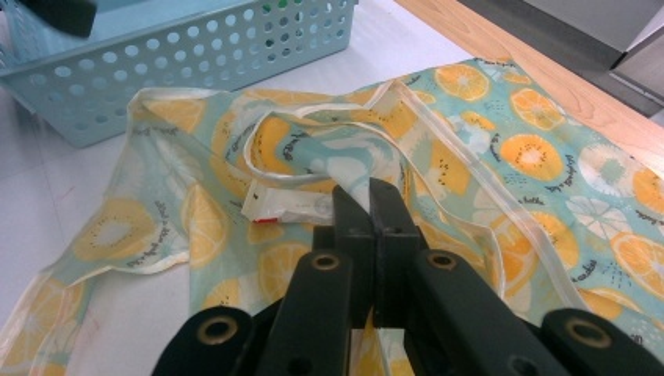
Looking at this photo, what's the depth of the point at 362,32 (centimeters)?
37 cm
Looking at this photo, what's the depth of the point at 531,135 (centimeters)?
28 cm
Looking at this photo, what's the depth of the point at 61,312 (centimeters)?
21 cm
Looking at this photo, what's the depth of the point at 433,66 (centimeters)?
34 cm
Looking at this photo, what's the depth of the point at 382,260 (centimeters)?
8 cm
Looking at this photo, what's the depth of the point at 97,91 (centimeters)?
24 cm
